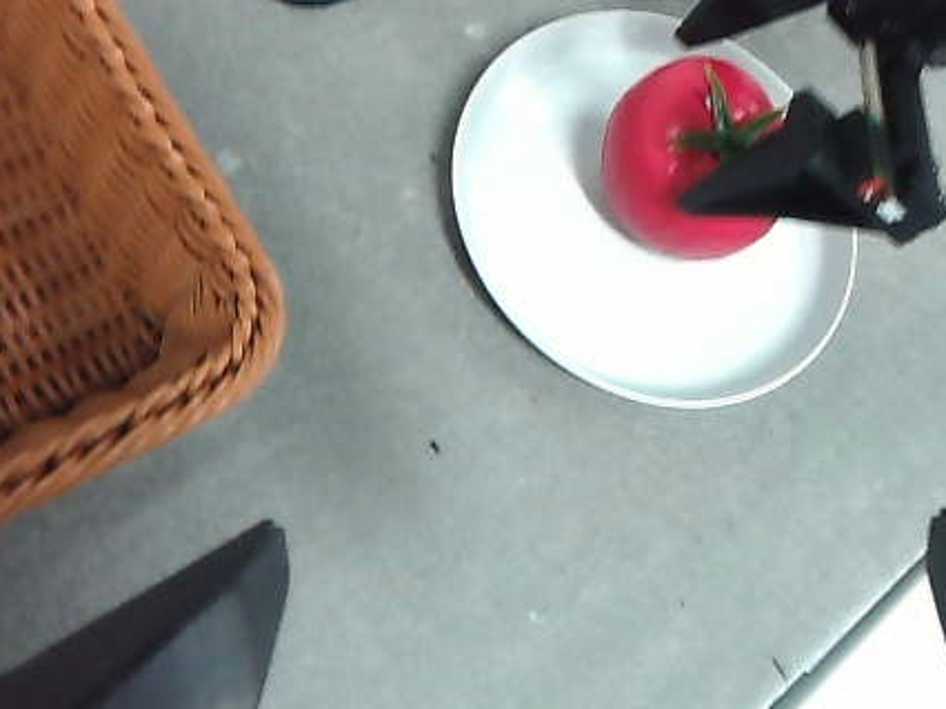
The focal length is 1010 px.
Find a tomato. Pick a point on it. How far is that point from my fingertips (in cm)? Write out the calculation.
Where the fingertips would meet: at (619, 543), depth ≈ 12.3 cm
Tomato: at (667, 143), depth ≈ 40.4 cm
Ahead = object depth - fingertip depth = 40.4 - 12.3 = 28.1 cm
Right of the fingertips ≈ 2.1 cm
Down from the fingertips ≈ -9.3 cm
Distance = sqrt(ahead^2 + right^2 + down^2) = sqrt(28.1^2 + 2.1^2 + (-9.3)^2) = 29.7 cm
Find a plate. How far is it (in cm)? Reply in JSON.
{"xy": [667, 332], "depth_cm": 43.1}
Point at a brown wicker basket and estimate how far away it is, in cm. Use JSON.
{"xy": [85, 305], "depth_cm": 35.2}
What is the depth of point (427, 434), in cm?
38.5
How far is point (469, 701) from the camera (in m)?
0.356
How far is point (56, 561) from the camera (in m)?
0.330
